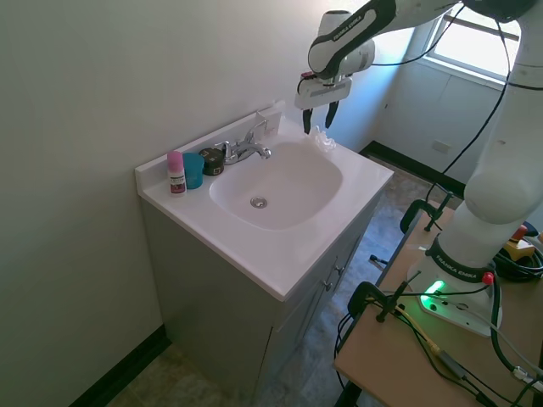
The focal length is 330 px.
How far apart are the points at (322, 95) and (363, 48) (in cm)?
19.9
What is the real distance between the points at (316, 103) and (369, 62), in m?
0.197
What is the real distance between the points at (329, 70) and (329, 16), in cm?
16.4
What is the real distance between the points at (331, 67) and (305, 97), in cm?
17.4
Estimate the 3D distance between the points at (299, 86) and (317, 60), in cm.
14.6
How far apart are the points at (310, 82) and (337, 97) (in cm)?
12.2
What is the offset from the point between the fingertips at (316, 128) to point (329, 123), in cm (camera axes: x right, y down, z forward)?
4.2, -1.7, 0.2
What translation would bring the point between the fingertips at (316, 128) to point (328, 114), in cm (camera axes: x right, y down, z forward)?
3.7, -4.2, -1.1
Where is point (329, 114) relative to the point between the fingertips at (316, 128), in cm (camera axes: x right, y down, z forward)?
3.9, -4.3, -1.6
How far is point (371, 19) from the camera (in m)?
0.670
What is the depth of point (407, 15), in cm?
64.3
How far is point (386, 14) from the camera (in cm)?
64.6
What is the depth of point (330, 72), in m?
0.797
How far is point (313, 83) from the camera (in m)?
0.947
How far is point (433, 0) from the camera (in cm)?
61.2
